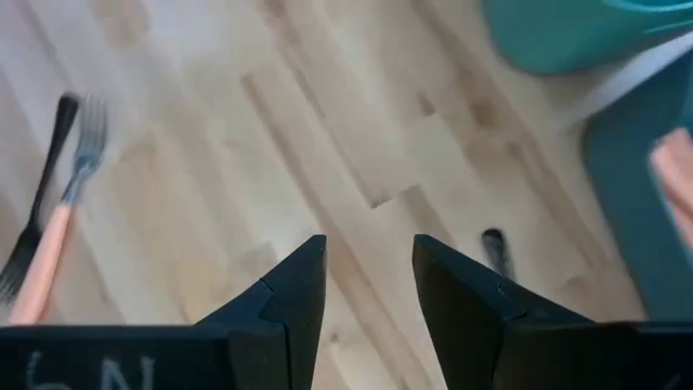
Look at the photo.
What's the distance to the surface at <192, 309> from the camera position?
A. 60.7 cm
B. 28.5 cm
B.
From where this photo was taken, how far away is the surface at <471, 280>?
A. 41.2 cm
B. 23.6 cm
C. 7.7 cm
D. 13.5 cm
C.
camera to the surface at <369, 60> distance pls
A. 30.3 cm
B. 60.6 cm
A.
Between the surface at <223, 199> and the surface at <369, 60>, how far is it?
A. 17.1 cm
B. 27.6 cm
C. 71.9 cm
D. 44.6 cm
A.
Measure the surface at <22, 262> to the surface at <471, 280>, straight line.
A. 36.9 cm
B. 17.8 cm
A.
Report the depth value at the surface at <223, 199>.
A. 14.8 cm
B. 29.4 cm
B.
Depth reading at the surface at <181, 198>?
A. 18.1 cm
B. 29.5 cm
B.
From where this photo was taken, how far away is the surface at <22, 262>?
A. 71.6 cm
B. 45.7 cm
C. 112.1 cm
D. 29.2 cm
D.
